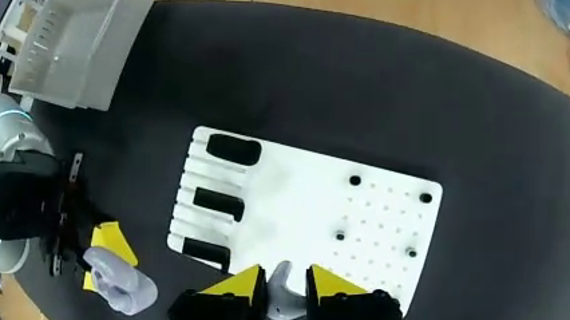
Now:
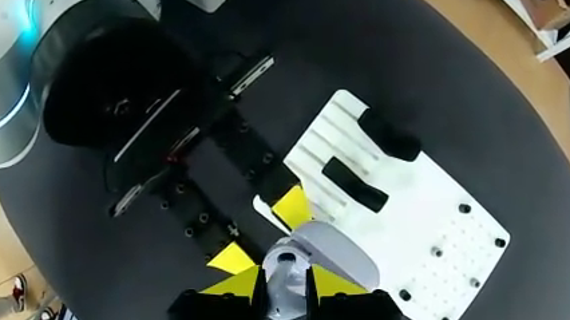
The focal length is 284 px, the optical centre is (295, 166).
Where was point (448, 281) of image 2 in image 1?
[375, 260]
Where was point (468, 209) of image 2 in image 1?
[360, 179]
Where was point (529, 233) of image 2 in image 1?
[473, 170]
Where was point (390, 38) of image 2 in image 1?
[230, 58]
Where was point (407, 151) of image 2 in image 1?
[252, 155]
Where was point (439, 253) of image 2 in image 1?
[344, 236]
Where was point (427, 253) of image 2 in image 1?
[333, 240]
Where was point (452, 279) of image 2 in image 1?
[379, 256]
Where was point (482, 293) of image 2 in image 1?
[431, 258]
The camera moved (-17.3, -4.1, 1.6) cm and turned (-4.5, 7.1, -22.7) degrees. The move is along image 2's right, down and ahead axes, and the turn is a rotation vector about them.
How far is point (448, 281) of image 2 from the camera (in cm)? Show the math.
In image 1: (375, 260)
Lens distortion: too large to triangulate
Estimated depth ≈ 28.1 cm
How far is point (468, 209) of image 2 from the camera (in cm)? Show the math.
In image 1: (360, 179)
Lens distortion: too large to triangulate
Estimated depth ≈ 27.9 cm
